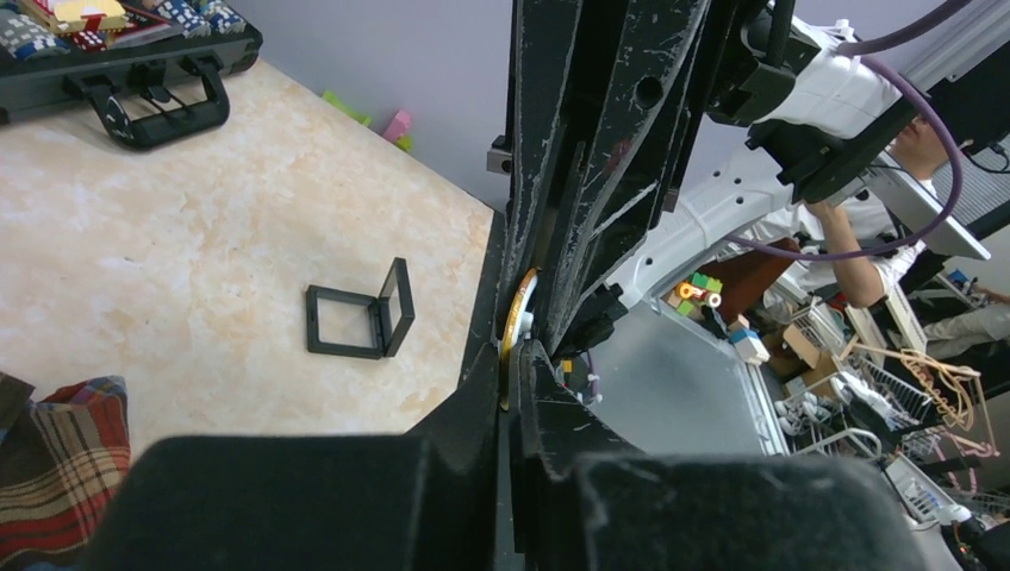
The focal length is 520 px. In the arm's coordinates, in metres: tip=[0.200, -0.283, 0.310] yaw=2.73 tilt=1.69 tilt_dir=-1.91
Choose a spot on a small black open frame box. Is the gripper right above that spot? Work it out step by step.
Small black open frame box: pixel (357, 319)
Going straight down, the gripper lands: below the picture
Error right in the picture ~ 0.008 m
Error up in the picture ~ 0.254 m
Picture right, in the arm's axes = (cos(yaw), sin(yaw)) = (cos(2.73), sin(2.73)) = (-0.916, 0.400)
Picture up, in the arm's axes = (-sin(yaw), cos(yaw)) = (-0.400, -0.916)
Move = error right * picture right + error up * picture up = 0.008 * (-0.916, 0.400) + 0.254 * (-0.400, -0.916) = (-0.109, -0.229) m
Target = tip + move = (0.200, -0.283) + (-0.109, -0.229) = (0.091, -0.512) m
Length of the move = sqrt((-0.109)**2 + (-0.229)**2) = 0.254 m
Lined up (within 0.02 m)? 0.254 >= 0.02, so no
